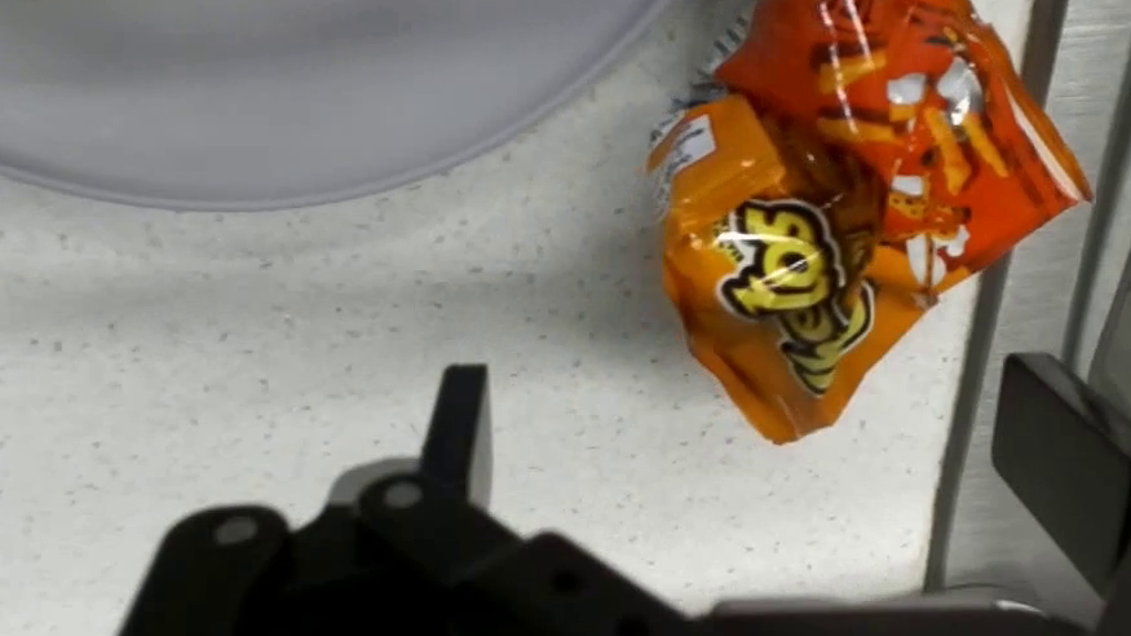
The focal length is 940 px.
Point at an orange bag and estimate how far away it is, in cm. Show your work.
Location: (865, 173)
Edges: (663, 269), (968, 2)
Size in the image = √((968 - 663)² + (269 - 2)²) = 405 px
True size ≈ 9.0 cm
Distance = focal length × true size / size in the image = 940 × 9.0 / 405 = 20.9 cm
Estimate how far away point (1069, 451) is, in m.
0.14
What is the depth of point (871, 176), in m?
0.20
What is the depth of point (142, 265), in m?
0.26
